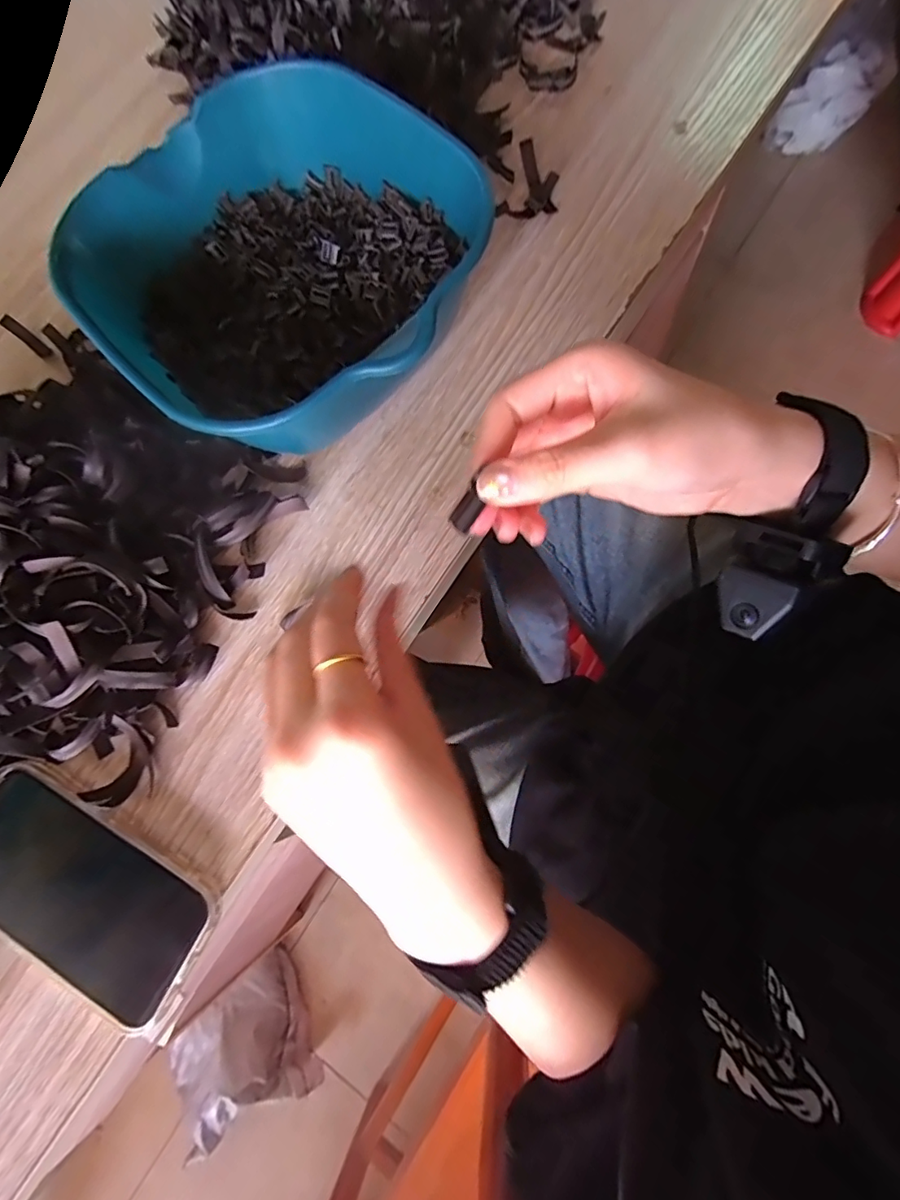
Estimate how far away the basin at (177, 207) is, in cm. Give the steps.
Edges: (151, 403), (435, 122)
True size ≈ 24.0 cm
Size in pixels = √((435 − 151)² + (403 − 122)²) = 400 px
Focal length ≈ 530 px
Depth = focal length × true size / size in pixels = 530 × 24.0 / 400 = 31.8 cm
